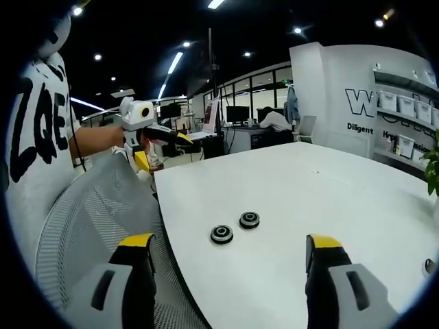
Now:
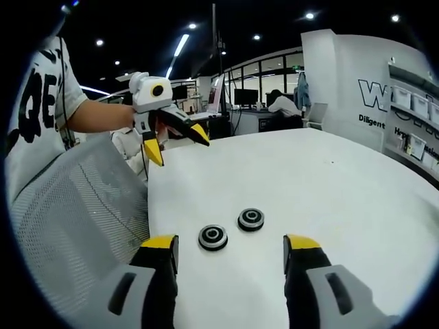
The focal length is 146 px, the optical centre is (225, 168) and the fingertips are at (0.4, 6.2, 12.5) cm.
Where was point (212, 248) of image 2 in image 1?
[222, 241]
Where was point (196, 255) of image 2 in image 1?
[209, 248]
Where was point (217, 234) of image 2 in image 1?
[225, 231]
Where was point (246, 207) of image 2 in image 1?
[245, 211]
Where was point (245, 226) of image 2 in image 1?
[245, 224]
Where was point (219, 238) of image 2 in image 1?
[226, 234]
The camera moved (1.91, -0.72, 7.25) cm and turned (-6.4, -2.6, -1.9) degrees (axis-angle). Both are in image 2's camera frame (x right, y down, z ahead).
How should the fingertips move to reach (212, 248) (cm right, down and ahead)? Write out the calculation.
In image 1: (222, 241)
Lens distortion: significant, but it mostly cancels in the depth
Without the rotation = (222, 241) rotated by (6.4, 2.6, 1.9) degrees = (227, 222)
Shift in y = 222 - 248 = -26 px
Pixels from centre = 222 - 168 = 54 px
Depth = (focal length * move down - pixels from centre * move ahead) / shift = (146 * (-0.72) - 54 * 7.25) / (-26) = (-105.12 - 391.5) / (-26) = -496.62 / (-26) = 19.1 cm
Right of the camera: about -1.9 cm
Down from the camera: about 11.8 cm
From the fingertips = (right, down, depth) - fingertips = (-1.9, 11.8, 19.1) - (0.4, 6.2, 12.5) = (-2.3, 5.6, 6.6) cm
Is that point where the fingertips would close? no
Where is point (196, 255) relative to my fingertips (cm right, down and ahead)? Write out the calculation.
In image 1: (209, 248)
Lens distortion: significant, but it mostly cancels in the depth
Without the rotation = (209, 248) rotated by (6.4, 2.6, 1.9) degrees = (214, 227)
Shift in y = 227 - 255 = -28 px
Pixels from centre = 227 - 168 = 59 px
Depth = (focal length * move down - pixels from centre * move ahead) / shift = (146 * (-0.72) - 59 * 7.25) / (-28) = (-105.12 - 427.75) / (-28) = -532.87 / (-28) = 19.0 cm
Right of the camera: about -4.4 cm
Down from the camera: about 13.2 cm
From the fingertips = (right, down, depth) - fingertips = (-4.4, 13.2, 19.0) - (0.4, 6.2, 12.5) = (-4.8, 7.0, 6.5) cm
Is that point where the fingertips would close? no
